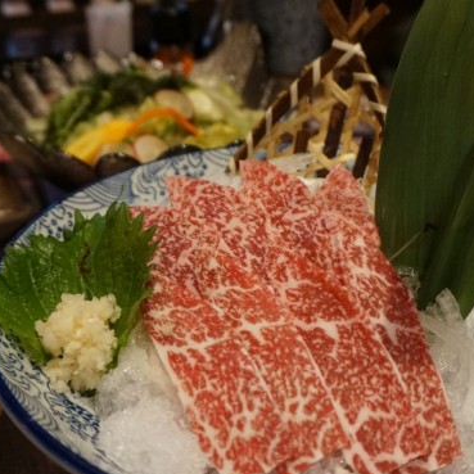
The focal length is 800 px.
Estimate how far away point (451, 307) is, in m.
0.331
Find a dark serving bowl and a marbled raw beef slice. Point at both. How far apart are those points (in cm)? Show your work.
Dark serving bowl: at (71, 70), depth ≈ 69.5 cm
Marbled raw beef slice: at (396, 341), depth ≈ 30.9 cm
Difference across the image ≈ 27.0 cm
Depth difference = 69.5 - 30.9 = 38.6 cm
Total distance = √(difference across the image² + depth difference²) = √(27.0² + 38.6²) = 47.1 cm
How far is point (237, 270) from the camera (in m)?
0.323
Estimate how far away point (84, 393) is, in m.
0.321
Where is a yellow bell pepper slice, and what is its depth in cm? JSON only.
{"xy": [98, 139], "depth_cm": 55.5}
